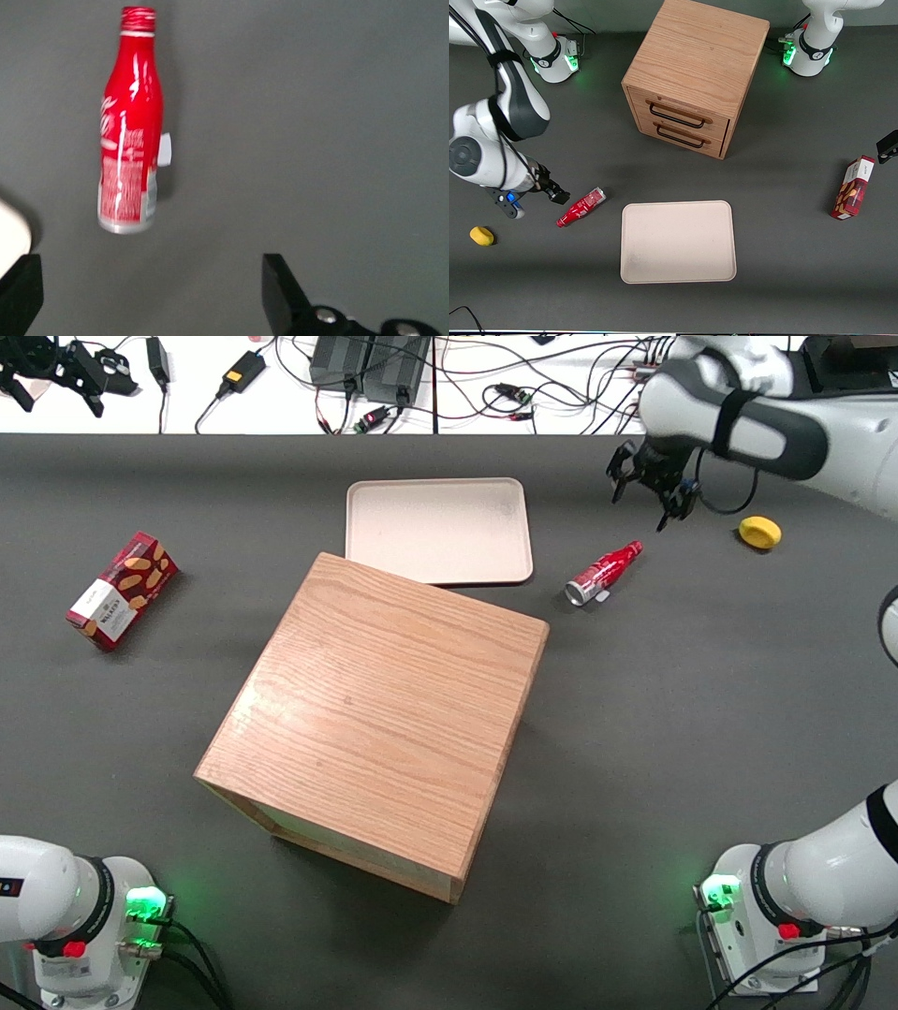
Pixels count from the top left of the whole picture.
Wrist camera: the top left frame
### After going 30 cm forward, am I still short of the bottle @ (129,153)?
no

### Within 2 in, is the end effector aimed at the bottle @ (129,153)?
yes

